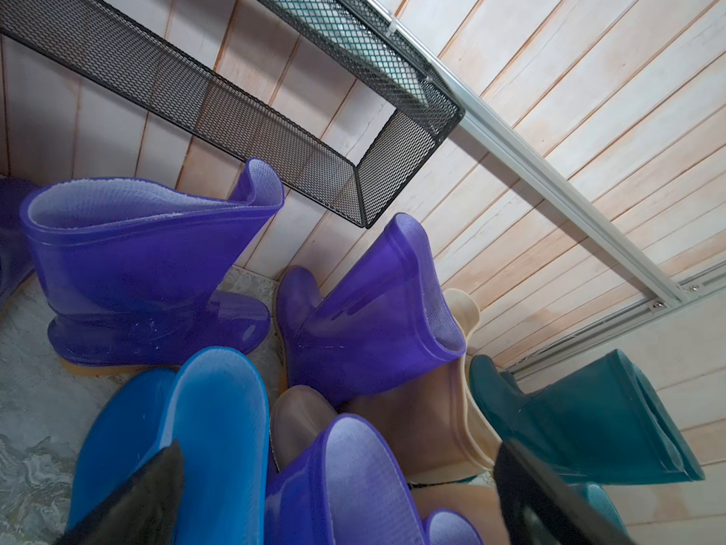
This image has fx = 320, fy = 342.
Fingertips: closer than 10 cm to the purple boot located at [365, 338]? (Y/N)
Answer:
N
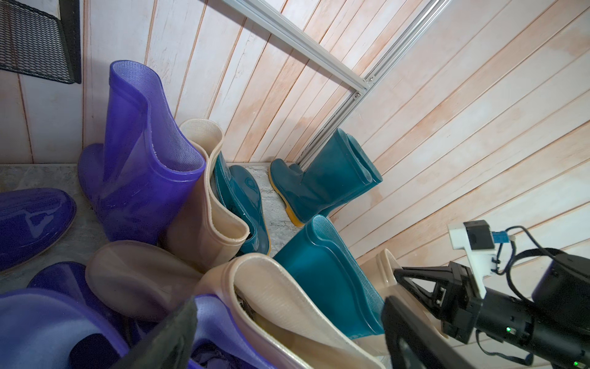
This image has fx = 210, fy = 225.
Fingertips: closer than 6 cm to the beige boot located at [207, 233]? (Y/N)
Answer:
N
